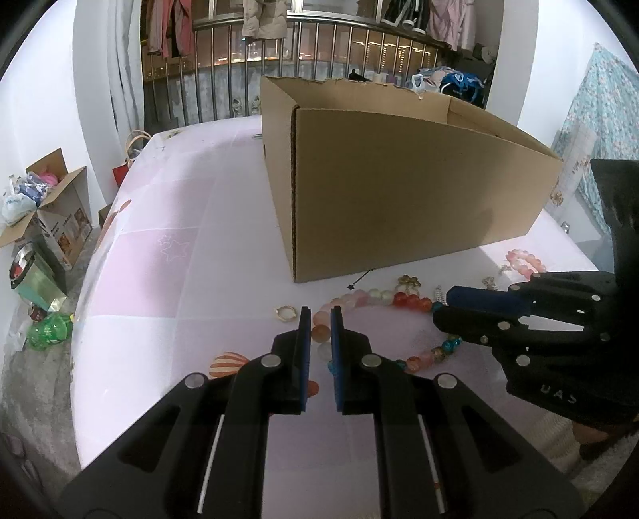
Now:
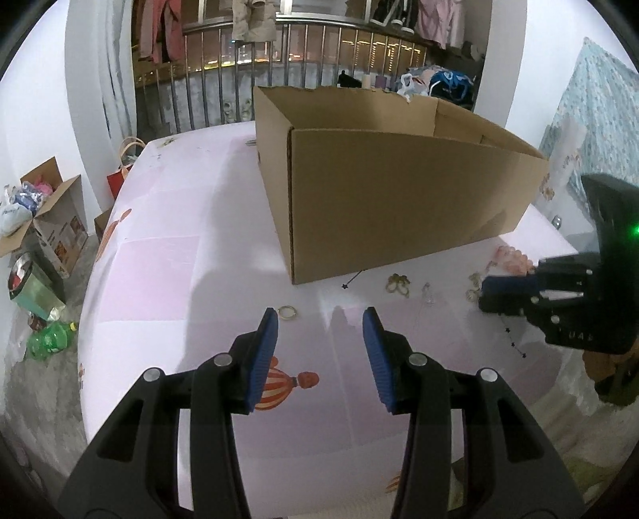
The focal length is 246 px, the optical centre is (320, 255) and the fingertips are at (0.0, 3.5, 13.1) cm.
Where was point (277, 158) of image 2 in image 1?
[281, 146]
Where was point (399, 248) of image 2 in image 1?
[409, 248]
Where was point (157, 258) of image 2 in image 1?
[153, 251]
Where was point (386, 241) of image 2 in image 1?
[398, 238]
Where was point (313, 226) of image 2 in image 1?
[319, 219]
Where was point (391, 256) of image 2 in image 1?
[400, 256]
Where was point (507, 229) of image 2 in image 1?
[520, 233]
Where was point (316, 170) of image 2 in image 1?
[325, 153]
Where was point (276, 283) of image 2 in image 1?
[276, 280]
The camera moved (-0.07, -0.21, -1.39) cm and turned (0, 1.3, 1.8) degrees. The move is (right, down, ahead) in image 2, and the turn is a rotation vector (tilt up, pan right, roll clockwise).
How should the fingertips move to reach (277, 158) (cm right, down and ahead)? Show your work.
In image 1: (281, 146)
Lens distortion: too large to triangulate
Estimated depth ~ 13.9 cm
Right of the camera ~ -2.6 cm
Down from the camera ~ -5.9 cm
From the fingertips = (right, down, depth) - fingertips = (-2.6, -5.9, 13.9) - (0.0, 3.5, 13.1) = (-2.6, -9.4, 0.8) cm
Between the fingers? no
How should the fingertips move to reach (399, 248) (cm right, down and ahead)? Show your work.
In image 1: (409, 248)
Lens distortion: small
Corrected for the turn = (409, 248) rotated by (0, -1.3, -1.8) degrees = (402, 245)
Disparity in x = 402 - 399 = 3 px, too small to triangulate
Estimated depth ~ 18.8 cm
Right of the camera ~ 6.2 cm
Down from the camera ~ -0.5 cm
From the fingertips = (right, down, depth) - fingertips = (6.2, -0.5, 18.8) - (0.0, 3.5, 13.1) = (6.2, -4.0, 5.7) cm
Between the fingers? no
